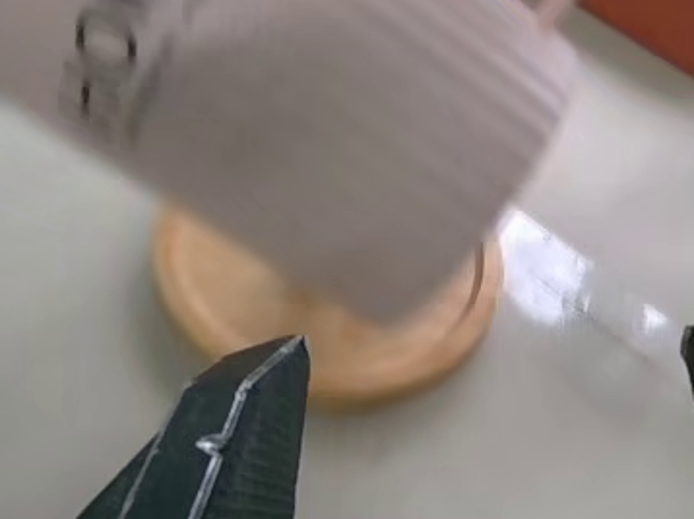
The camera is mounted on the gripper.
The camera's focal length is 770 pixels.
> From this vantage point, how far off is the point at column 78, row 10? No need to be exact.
15 centimeters
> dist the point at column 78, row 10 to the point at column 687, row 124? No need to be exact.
31 centimeters
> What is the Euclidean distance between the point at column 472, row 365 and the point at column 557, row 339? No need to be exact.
4 centimeters
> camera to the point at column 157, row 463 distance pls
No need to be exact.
7 centimeters
